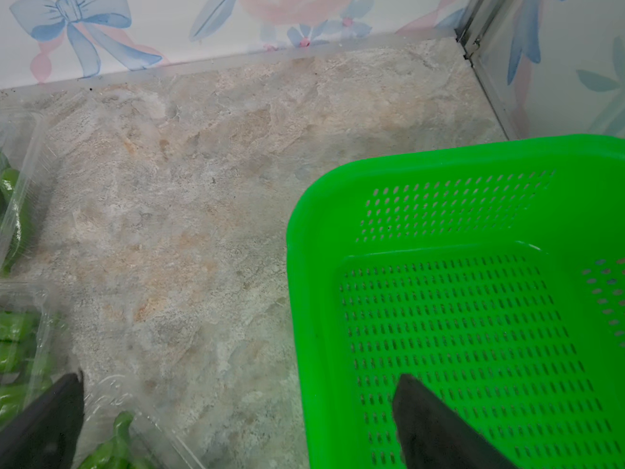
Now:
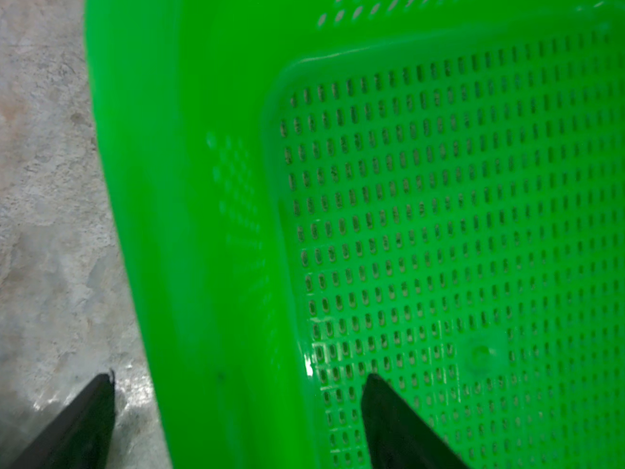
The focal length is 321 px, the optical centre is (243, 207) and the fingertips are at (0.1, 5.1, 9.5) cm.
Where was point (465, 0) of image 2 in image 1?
[436, 235]
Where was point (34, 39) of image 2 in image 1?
[227, 238]
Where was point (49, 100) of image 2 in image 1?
[228, 263]
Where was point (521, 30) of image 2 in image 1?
[468, 248]
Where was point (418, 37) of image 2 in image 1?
[408, 249]
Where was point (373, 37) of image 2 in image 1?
[384, 247]
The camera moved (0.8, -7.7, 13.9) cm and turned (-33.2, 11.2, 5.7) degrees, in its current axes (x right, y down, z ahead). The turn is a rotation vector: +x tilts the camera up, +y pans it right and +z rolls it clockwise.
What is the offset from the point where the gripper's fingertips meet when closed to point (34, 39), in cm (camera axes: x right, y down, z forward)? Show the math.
Same point in image 1: (227, 238)
Lens distortion: small
Without the rotation = (227, 238) rotated by (33.2, -11.2, -5.7) degrees = (148, 41)
Disparity in x = 148 - 34 = 114 px
Pixels from centre = 148 - 243 = -95 px
Depth = (focal length * move right - pixels from centre * move ahead) / disparity = (321 * 0.8 - (-95) * 13.9) / 114 = (256.8 - (-1320.5)) / 114 = 1577.3 / 114 = 13.8 cm
Right of the camera ≈ -9.0 cm
Down from the camera ≈ -6.8 cm
Offset = (right, down, depth) - fingertips = (-9.0, -6.8, 13.8) - (0.1, 5.1, 9.5) = (-9.1, -11.9, 4.3) cm
Between the fingers? no
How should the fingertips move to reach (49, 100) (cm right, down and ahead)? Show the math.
Same point in image 1: (228, 263)
Lens distortion: small
Without the rotation = (228, 263) rotated by (33.2, -11.2, -5.7) degrees = (155, 72)
Disparity in x = 155 - 49 = 106 px
Pixels from centre = 155 - 243 = -88 px
Depth = (focal length * move right - pixels from centre * move ahead) / disparity = (321 * 0.8 - (-88) * 13.9) / 106 = (256.8 - (-1223.2)) / 106 = 1480 / 106 = 14.0 cm
Right of the camera ≈ -8.5 cm
Down from the camera ≈ -4.4 cm
Offset = (right, down, depth) - fingertips = (-8.5, -4.4, 14.0) - (0.1, 5.1, 9.5) = (-8.6, -9.5, 4.5) cm
Between the fingers? no
